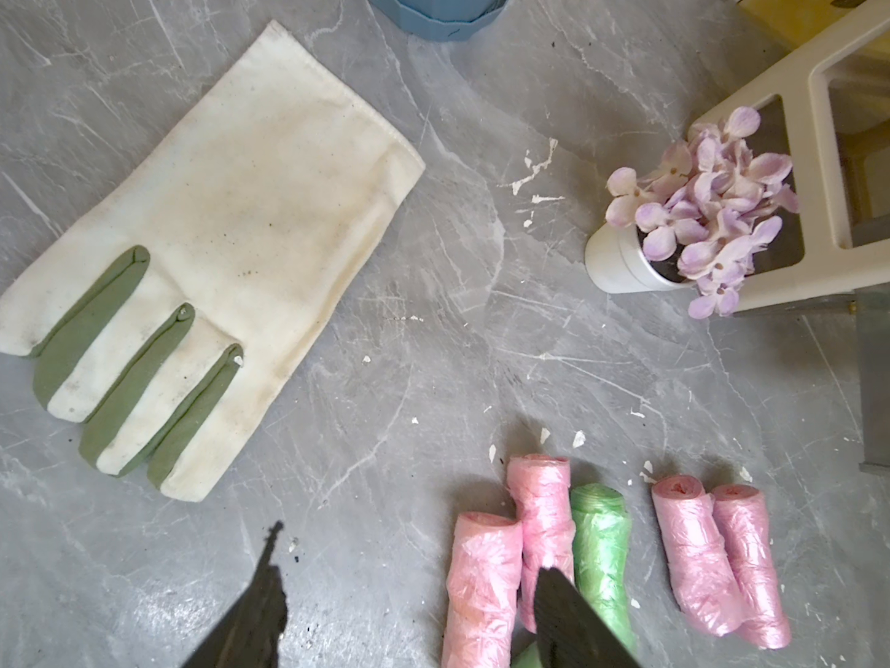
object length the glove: 24.6 cm
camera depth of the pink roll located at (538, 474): 25.9 cm
